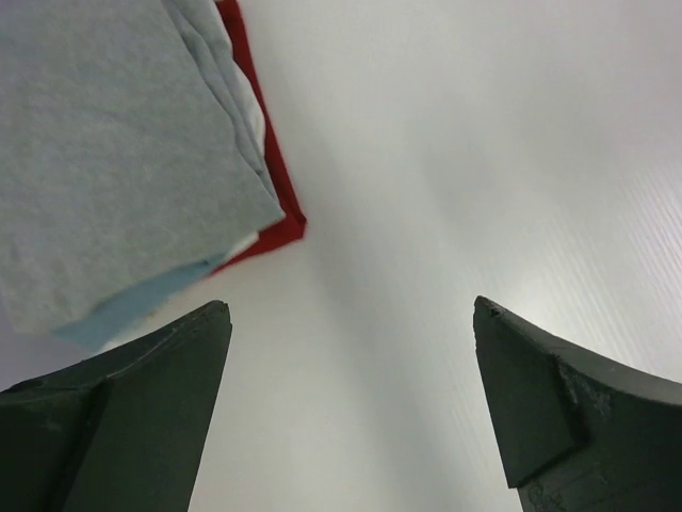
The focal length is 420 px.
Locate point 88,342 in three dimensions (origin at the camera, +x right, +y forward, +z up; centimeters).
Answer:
(-21.3, 34.0, -7.1)

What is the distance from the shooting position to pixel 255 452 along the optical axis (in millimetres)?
365

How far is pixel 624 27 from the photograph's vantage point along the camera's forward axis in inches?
10.71

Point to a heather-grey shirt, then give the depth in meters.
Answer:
(107, 159), 0.303 meters

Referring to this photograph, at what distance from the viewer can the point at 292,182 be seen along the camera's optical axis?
344mm

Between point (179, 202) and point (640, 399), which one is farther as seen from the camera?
point (179, 202)

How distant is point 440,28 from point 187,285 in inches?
10.63

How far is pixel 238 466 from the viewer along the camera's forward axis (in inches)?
14.58

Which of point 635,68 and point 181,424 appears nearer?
point 181,424

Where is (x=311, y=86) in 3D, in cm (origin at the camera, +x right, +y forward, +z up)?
(-2.8, 33.7, 13.8)

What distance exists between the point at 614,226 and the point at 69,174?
39.3cm

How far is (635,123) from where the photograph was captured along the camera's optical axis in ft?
0.89

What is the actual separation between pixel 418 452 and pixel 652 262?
0.21 metres

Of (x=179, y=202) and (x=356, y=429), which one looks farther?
(x=356, y=429)

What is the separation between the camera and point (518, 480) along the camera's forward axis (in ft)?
0.35

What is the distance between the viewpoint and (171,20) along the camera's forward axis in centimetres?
28.9

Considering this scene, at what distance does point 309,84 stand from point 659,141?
0.25 meters

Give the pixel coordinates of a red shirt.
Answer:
(291, 222)

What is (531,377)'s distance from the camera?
99mm
